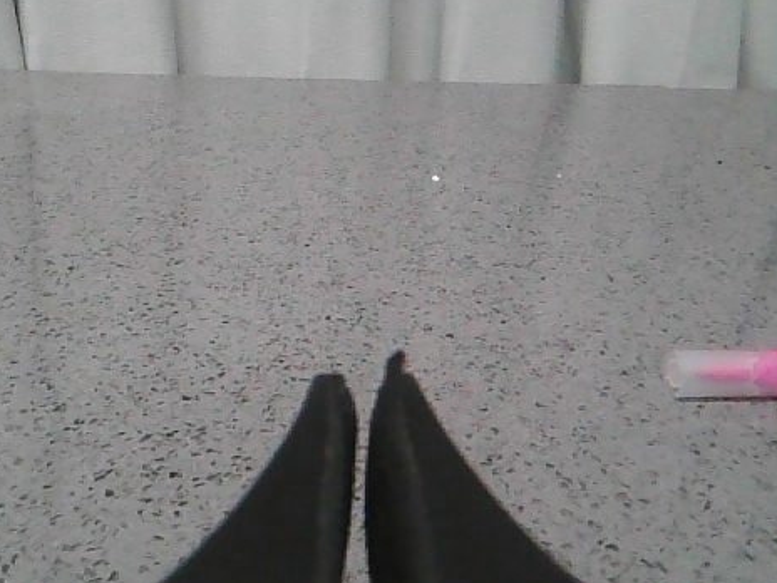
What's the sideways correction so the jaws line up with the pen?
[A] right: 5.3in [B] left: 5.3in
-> [A]
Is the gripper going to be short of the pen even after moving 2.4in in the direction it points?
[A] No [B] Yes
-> [B]
